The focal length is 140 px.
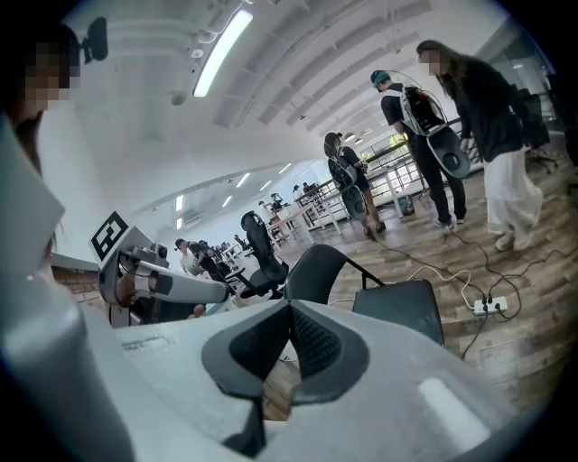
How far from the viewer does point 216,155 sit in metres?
2.324

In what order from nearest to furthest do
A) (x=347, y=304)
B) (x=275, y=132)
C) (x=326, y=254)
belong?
(x=326, y=254) → (x=347, y=304) → (x=275, y=132)

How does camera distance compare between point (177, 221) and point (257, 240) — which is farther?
point (177, 221)

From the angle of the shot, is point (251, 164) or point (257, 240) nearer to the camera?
point (257, 240)

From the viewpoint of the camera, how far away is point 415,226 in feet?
4.543

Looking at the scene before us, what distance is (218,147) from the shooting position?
238.1 centimetres

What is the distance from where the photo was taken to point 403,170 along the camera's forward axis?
7.222ft

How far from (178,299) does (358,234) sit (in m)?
2.402

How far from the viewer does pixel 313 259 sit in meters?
0.583

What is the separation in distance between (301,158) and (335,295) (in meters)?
4.598

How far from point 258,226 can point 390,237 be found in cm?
165.3

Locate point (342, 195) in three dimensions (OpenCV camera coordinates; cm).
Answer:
(71.3, -50.7, 177.9)

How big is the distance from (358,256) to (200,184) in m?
2.744

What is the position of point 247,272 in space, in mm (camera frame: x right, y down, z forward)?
(-1242, 1155, 3706)

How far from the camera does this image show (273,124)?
150.02 inches

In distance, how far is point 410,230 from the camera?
1.393 metres

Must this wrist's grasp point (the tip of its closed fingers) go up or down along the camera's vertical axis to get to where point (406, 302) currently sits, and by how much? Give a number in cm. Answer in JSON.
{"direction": "down", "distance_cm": 25.5}

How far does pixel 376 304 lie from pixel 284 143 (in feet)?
15.869

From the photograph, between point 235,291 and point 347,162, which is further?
point 235,291

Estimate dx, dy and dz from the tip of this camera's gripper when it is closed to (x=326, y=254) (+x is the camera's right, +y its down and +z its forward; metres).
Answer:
(0.175, 0.053, 0.526)

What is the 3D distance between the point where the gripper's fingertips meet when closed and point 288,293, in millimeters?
356

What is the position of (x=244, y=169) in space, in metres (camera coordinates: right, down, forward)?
(-1.027, -1.374, 2.728)

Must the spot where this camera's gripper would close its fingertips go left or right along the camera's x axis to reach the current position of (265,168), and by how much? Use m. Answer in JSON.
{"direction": "left", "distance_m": 0.662}

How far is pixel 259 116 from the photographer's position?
10.545 feet

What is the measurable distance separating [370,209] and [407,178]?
153.8cm

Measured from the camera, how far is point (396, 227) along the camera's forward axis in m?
1.659

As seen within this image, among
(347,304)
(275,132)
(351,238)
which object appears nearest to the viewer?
(347,304)
